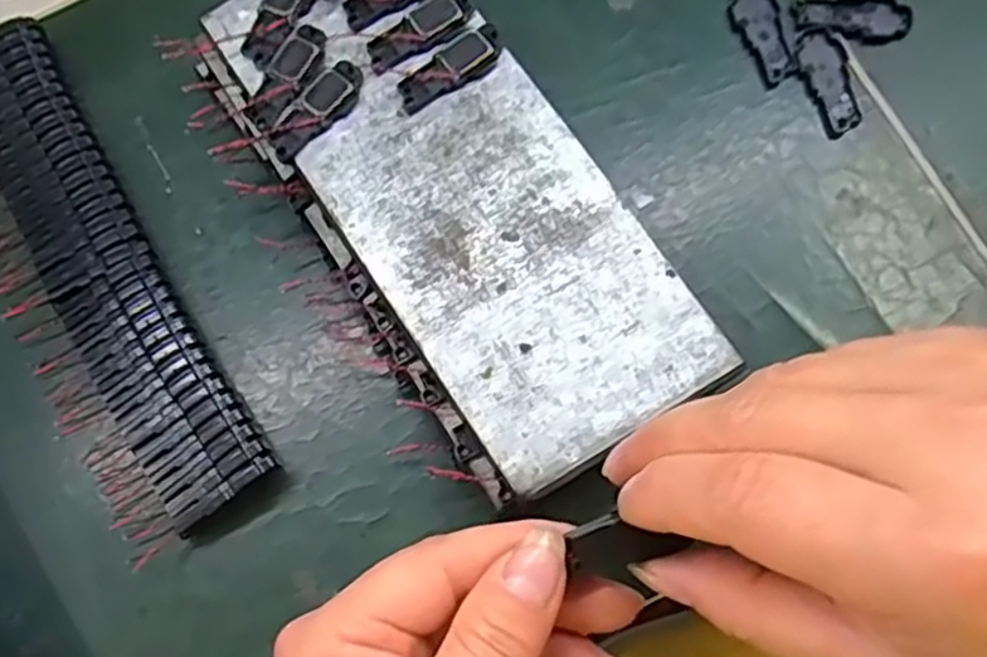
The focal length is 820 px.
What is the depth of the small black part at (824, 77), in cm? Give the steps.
Opposite edges: (808, 30), (852, 128)
True span ≈ 3.7 cm
Span in the image = √((852 - 808)² + (128 - 30)²) = 107 px
Distance = focal length × true span / span in the image = 820 × 3.7 / 107 = 28.4 cm
